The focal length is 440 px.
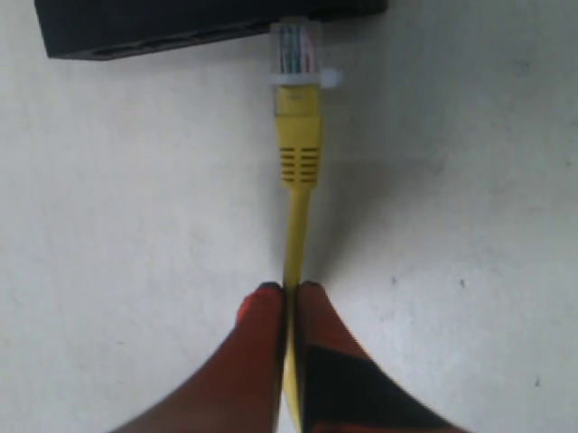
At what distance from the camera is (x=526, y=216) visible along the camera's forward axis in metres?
0.119

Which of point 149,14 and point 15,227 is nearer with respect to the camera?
point 149,14

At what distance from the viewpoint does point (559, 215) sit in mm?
118

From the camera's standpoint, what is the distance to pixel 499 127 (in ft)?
0.380

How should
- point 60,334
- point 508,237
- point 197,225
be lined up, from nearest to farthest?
point 508,237
point 197,225
point 60,334

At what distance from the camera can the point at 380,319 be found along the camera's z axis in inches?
5.33

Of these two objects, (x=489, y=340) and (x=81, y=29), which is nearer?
(x=81, y=29)

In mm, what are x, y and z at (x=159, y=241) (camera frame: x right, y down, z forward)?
(-42, 15, 147)

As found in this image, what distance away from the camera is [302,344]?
0.089 metres

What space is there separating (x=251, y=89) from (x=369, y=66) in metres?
0.034

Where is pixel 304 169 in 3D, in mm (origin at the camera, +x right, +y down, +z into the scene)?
(4, -7, 107)

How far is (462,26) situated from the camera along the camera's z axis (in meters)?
0.112

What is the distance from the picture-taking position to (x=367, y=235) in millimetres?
130

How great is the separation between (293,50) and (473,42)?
0.158ft

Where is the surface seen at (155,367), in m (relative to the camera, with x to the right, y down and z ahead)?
(-0.047, 0.061, 0.158)

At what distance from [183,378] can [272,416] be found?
4.10 inches

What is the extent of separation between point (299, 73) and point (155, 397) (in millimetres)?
127

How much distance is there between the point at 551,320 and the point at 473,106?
0.208 ft

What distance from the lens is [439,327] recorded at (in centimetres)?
13.2

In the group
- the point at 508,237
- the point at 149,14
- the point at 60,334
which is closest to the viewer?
the point at 149,14

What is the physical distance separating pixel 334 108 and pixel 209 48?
4.0cm

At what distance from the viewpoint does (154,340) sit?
0.156 m

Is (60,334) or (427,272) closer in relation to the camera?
(427,272)
